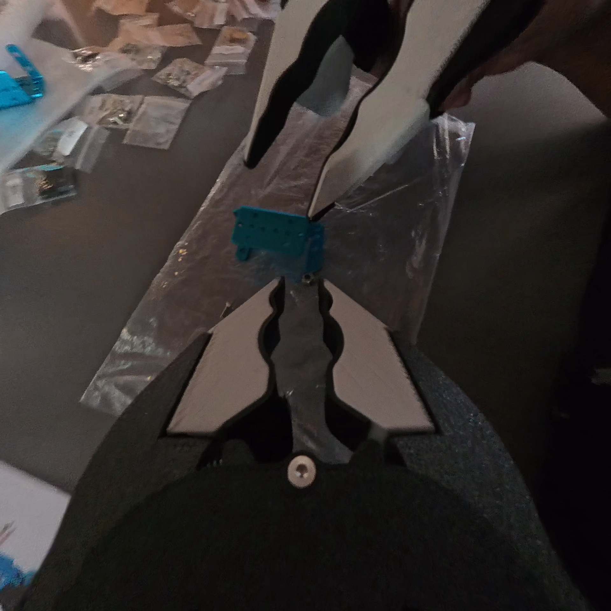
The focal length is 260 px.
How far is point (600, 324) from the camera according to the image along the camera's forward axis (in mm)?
151

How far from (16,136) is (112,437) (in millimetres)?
303

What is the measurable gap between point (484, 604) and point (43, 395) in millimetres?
218

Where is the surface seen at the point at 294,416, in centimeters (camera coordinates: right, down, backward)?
(-0.6, 6.3, -14.7)

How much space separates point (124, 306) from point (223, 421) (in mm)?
148

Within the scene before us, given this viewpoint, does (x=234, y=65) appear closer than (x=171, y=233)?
No

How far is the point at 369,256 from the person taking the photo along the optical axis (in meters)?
0.178

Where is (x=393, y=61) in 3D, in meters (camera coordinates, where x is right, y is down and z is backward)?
(0.034, -0.095, -0.100)

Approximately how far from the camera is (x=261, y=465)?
0.053 m

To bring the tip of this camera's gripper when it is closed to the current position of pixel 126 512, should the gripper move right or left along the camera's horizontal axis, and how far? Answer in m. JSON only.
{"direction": "left", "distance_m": 0.034}

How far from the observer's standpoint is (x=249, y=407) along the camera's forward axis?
0.222 ft

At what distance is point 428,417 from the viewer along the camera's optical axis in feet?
0.217

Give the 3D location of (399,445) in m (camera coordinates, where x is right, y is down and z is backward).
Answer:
(0.022, 0.033, -0.060)

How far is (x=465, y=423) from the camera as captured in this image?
64 mm

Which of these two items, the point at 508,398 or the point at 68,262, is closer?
the point at 508,398

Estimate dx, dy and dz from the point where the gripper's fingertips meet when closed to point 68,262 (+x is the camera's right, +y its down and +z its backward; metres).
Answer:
(-0.168, -0.016, -0.029)

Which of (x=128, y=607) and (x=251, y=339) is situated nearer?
(x=128, y=607)

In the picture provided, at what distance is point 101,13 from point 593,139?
48.7 cm

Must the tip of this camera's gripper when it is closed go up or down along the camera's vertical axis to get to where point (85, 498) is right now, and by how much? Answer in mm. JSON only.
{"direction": "down", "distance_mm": 53}

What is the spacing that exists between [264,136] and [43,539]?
0.236 metres

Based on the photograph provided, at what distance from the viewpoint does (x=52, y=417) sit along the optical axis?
150 mm

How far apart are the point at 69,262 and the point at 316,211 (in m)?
0.181

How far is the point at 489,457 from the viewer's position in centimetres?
5.8

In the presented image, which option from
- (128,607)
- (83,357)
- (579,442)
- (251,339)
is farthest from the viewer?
(83,357)

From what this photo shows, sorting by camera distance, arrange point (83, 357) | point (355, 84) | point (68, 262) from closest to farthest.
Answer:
point (83, 357), point (68, 262), point (355, 84)

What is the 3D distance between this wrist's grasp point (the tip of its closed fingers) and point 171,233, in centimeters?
11.1

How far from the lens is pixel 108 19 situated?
27.0 cm
